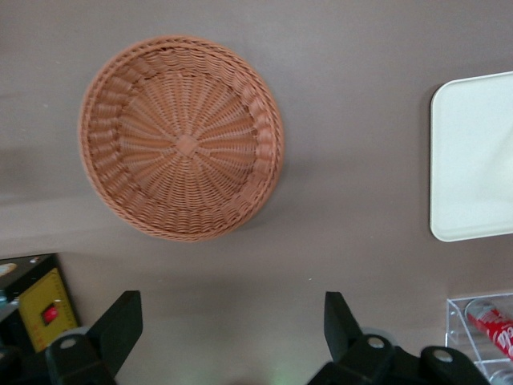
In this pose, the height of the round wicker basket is 5.7 cm.
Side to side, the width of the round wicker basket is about 29.1 cm.
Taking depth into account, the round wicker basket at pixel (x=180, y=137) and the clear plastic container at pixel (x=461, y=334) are 63.6 cm apart.
